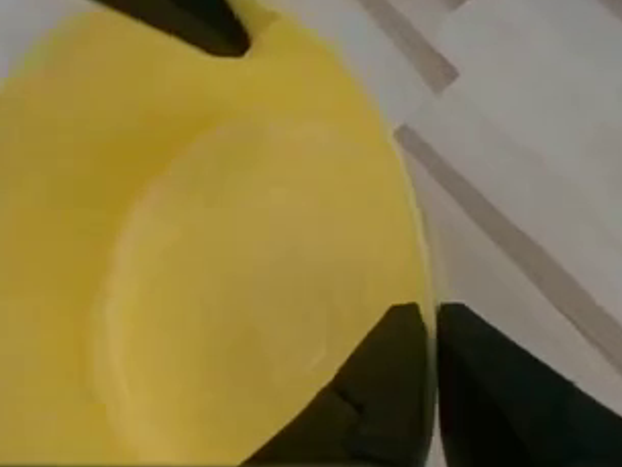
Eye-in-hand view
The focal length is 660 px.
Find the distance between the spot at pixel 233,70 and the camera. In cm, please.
Approximately 15.1 cm.
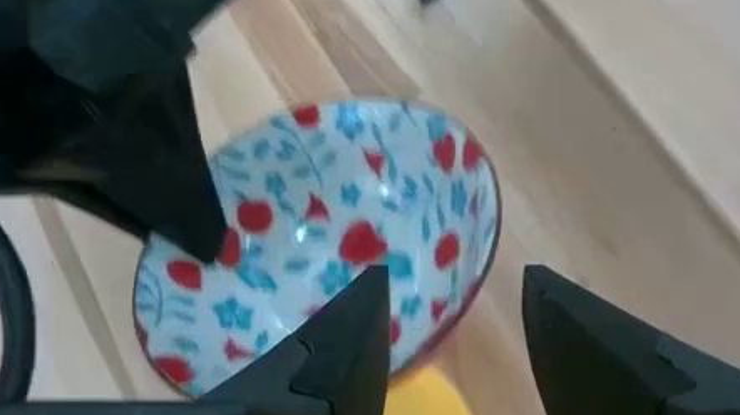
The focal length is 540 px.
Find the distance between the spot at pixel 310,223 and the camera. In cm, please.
Approximately 22.1 cm.
